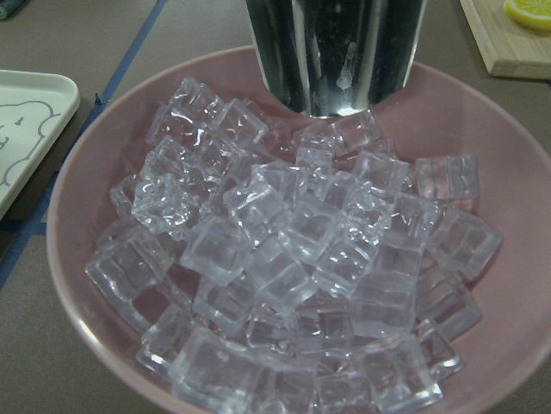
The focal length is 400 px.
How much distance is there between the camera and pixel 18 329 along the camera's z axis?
220 mm

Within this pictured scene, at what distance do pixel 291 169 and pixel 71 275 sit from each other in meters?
0.108

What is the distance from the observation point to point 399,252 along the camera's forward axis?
0.609 feet

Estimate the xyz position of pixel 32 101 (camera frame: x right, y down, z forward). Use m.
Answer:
(-0.207, -0.091, 0.338)

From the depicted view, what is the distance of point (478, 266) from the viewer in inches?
7.40

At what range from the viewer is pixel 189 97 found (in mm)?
210

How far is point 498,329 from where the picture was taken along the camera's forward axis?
160 mm

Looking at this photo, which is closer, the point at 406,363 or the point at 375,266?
the point at 406,363

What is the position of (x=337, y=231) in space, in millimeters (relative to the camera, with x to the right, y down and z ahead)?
(28, 10, 186)

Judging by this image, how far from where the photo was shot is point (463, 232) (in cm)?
19.0

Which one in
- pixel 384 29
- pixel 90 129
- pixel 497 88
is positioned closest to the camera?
pixel 384 29

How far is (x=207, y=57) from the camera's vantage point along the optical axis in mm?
213

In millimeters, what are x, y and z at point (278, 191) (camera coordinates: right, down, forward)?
(1, -9, 191)

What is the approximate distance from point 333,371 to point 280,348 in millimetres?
23

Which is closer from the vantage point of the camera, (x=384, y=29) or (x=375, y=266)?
(x=384, y=29)

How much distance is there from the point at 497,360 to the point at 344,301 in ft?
0.200

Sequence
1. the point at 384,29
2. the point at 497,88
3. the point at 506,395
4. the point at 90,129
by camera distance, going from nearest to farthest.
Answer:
the point at 506,395
the point at 384,29
the point at 90,129
the point at 497,88

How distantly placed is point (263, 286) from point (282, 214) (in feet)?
0.113

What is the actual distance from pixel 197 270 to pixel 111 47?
0.316 metres

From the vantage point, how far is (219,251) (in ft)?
0.581

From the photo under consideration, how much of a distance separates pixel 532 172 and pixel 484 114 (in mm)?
38

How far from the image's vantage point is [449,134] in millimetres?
213

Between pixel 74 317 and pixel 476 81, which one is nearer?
pixel 74 317
